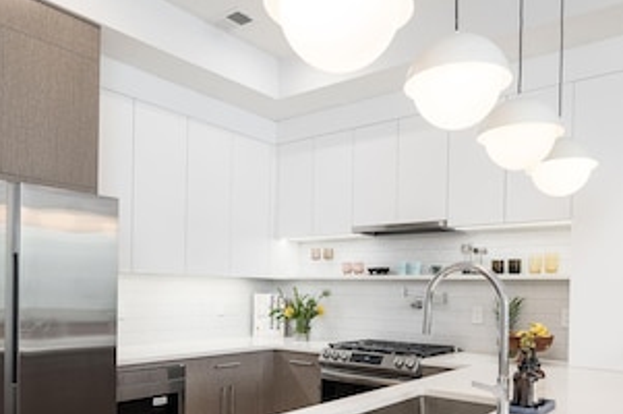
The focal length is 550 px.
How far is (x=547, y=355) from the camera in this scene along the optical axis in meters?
3.36

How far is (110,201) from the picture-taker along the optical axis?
9.23ft

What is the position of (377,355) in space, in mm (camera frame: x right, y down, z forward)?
(422, 942, 3380)

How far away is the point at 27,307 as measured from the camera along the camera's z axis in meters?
2.42

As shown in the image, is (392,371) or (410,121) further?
(410,121)

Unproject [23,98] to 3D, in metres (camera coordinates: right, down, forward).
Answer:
(-1.35, -0.49, 2.74)

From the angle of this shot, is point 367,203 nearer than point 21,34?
No

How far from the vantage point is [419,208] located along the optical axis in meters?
3.82

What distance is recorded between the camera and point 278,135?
4788mm

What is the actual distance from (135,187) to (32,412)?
170cm

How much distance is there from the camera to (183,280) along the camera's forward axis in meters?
4.26

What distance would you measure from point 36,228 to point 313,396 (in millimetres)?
2107

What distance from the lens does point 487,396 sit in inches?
78.0

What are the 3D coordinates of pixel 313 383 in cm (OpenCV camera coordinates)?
(2, 124, 371)

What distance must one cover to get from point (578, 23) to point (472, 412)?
2174mm

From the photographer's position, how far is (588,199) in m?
3.12

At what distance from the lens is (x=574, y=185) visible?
7.60ft

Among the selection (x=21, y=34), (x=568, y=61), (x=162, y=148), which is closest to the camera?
(x=21, y=34)

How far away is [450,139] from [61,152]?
7.71 feet

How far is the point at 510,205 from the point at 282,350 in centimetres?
188

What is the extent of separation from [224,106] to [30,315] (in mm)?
2390

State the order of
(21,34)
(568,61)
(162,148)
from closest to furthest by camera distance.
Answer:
(21,34) < (568,61) < (162,148)

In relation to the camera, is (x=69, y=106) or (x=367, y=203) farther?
(x=367, y=203)
